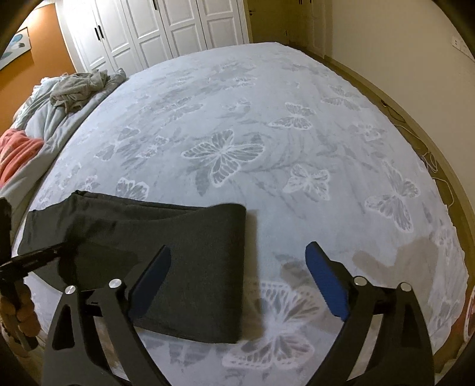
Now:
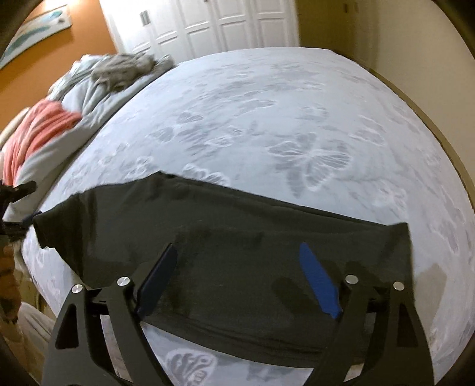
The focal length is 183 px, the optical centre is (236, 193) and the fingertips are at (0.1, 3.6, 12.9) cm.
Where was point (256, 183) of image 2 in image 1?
[169, 187]
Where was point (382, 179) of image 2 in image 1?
[299, 164]
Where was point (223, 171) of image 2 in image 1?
[145, 180]
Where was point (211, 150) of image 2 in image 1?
[139, 163]
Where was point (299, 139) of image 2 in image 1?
[214, 139]
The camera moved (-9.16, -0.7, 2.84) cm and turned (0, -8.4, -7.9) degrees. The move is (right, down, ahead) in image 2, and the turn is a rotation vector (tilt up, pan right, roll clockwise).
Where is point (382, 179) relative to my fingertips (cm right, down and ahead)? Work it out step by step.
Same point in image 1: (299, 164)
Lens distortion: too large to triangulate
Depth by eye ≈ 21.9 cm
Right of the camera ≈ 23.1 cm
Down from the camera ≈ -2.2 cm
Offset = (right, down, depth) - fingertips = (23.1, -2.2, 21.9) - (0.1, 3.6, 12.9) = (23.0, -5.8, 9.0) cm
If I closed now, would that point be between the fingertips? no
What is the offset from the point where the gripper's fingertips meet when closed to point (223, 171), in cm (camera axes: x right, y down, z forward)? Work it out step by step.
Same point in image 1: (145, 180)
Lens distortion: too large to triangulate
Depth by eye ≈ 29.2 cm
Right of the camera = (x - centre x) * depth / focal length = (223 - 236) * 29.2 / 183 = -2.1 cm
Down from the camera = (y - centre y) * depth / focal length = (171 - 193) * 29.2 / 183 = -3.5 cm
Offset = (right, down, depth) - fingertips = (-2.1, -3.5, 29.2) - (0.1, 3.6, 12.9) = (-2.2, -7.1, 16.3) cm
If I closed now, would that point be between the fingertips? no
